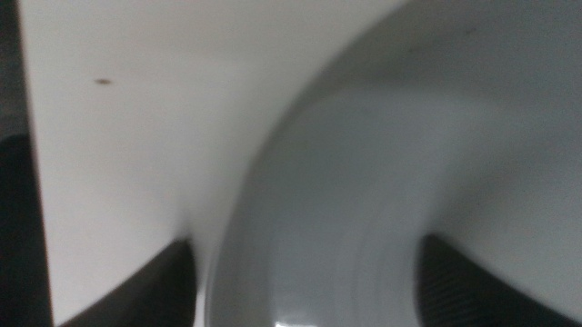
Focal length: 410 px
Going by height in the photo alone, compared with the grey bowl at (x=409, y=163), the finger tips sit lower.
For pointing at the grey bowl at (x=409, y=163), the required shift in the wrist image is up.
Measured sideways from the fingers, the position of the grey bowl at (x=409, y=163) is 29 mm right.
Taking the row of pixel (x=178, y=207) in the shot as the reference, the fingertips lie below it.
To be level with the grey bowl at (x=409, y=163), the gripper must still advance 10 mm.
